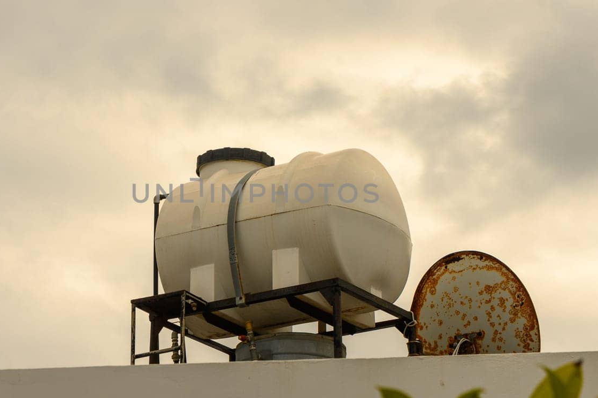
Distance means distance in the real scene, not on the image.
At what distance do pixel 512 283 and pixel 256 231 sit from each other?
2.91 meters

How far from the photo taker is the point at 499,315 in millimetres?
11153

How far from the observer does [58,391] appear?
898cm

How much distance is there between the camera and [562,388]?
271 cm

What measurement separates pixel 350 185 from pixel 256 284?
1585mm

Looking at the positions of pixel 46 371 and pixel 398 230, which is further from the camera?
pixel 398 230

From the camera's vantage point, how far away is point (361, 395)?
8662mm

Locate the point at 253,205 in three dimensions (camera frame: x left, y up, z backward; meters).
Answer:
(0.52, -0.08, -12.05)

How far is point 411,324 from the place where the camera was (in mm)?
12411

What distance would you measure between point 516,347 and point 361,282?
1.91 metres

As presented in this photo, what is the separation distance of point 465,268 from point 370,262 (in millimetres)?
1170

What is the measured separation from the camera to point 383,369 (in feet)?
28.9

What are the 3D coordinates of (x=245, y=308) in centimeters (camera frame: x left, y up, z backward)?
(64, -130, -1233)

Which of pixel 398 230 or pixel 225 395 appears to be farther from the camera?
pixel 398 230

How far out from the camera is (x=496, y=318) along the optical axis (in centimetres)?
1116

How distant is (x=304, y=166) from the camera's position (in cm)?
1220

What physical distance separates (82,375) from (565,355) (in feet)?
13.5

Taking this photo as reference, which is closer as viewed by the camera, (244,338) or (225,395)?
(225,395)

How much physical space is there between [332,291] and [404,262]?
4.45 feet

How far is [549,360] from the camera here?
8553 mm

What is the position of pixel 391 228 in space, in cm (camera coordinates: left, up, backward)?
(-109, -34, -1231)
